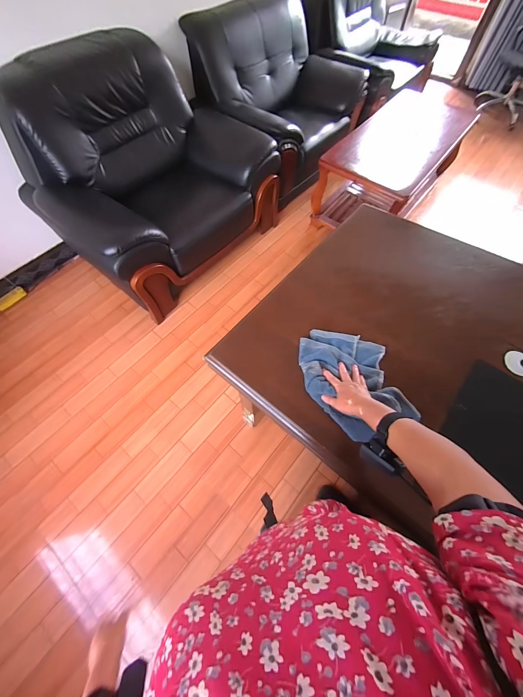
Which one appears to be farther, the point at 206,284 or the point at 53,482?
the point at 206,284

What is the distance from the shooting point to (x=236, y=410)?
1422mm

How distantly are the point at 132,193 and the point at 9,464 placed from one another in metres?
1.599

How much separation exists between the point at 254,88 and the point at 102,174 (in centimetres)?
144.7

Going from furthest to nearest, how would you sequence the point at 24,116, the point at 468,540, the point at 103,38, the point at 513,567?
the point at 103,38, the point at 24,116, the point at 468,540, the point at 513,567

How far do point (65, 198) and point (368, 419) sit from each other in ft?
5.909

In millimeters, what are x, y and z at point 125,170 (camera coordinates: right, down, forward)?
(-780, -1023, 1521)

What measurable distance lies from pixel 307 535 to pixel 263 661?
10.4 centimetres

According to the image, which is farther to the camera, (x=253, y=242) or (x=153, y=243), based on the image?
(x=253, y=242)

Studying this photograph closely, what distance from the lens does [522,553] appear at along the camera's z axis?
0.674ft

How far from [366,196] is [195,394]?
6.607 ft

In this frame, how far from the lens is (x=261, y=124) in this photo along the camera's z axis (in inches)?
74.42

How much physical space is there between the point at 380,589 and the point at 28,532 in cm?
166.9

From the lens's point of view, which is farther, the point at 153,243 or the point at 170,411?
the point at 170,411

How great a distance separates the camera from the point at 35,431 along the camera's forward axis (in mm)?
1398

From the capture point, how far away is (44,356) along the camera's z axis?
1.600 m

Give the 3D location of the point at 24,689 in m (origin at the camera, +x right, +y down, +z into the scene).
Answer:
(-0.911, 1.312, 1.016)

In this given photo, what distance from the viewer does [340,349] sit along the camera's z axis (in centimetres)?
68.1

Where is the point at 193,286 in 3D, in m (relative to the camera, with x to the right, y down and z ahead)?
(-0.457, -0.414, 1.778)

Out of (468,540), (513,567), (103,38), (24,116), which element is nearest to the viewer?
(513,567)

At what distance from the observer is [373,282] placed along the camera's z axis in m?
0.754

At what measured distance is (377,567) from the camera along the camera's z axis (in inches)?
9.02

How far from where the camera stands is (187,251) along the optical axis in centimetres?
164.5
